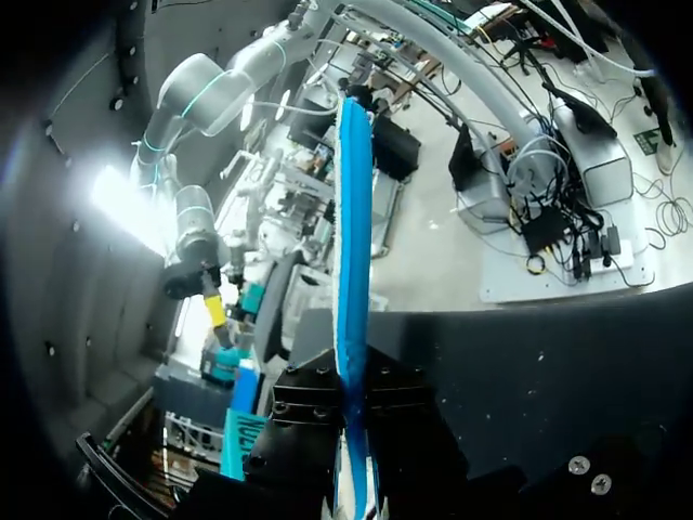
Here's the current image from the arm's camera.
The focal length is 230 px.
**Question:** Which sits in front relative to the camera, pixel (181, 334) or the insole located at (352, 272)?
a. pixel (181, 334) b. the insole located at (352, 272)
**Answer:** b

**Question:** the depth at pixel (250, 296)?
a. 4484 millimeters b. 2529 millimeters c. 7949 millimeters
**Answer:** b

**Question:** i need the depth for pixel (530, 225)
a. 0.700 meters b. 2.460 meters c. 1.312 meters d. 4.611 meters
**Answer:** a

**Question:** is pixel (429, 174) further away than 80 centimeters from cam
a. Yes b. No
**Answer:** a

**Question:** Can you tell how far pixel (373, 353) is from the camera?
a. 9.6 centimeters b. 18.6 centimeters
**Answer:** a

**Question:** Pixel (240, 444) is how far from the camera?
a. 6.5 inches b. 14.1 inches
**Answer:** b

